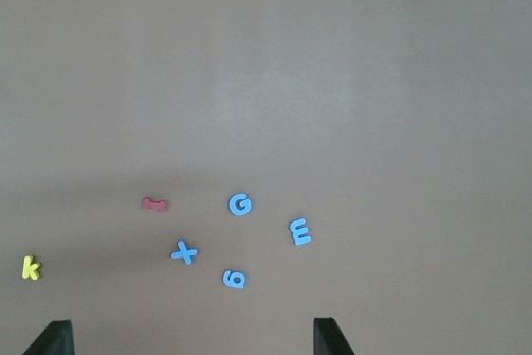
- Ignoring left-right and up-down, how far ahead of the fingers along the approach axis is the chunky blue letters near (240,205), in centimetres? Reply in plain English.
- Moving straight along its axis, the tool tip reaches the level of the chunky blue letters near (240,205) after 43.5 centimeters.
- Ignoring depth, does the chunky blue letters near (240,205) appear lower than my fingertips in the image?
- No.
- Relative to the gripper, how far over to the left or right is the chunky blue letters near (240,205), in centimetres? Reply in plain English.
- The arm's lateral step to align the jaws with the chunky blue letters near (240,205) is 4.3 centimeters right.
